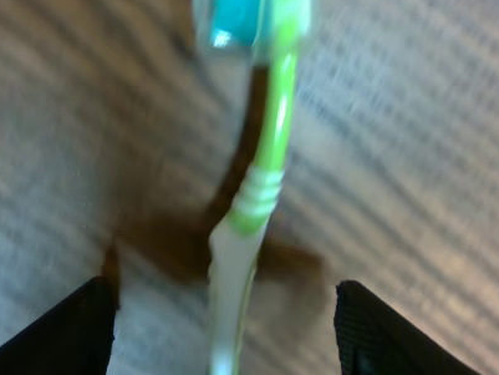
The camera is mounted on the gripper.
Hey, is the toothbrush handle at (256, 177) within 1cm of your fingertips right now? no
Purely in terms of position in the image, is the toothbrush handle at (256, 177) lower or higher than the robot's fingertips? higher
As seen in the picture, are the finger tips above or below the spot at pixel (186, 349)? above
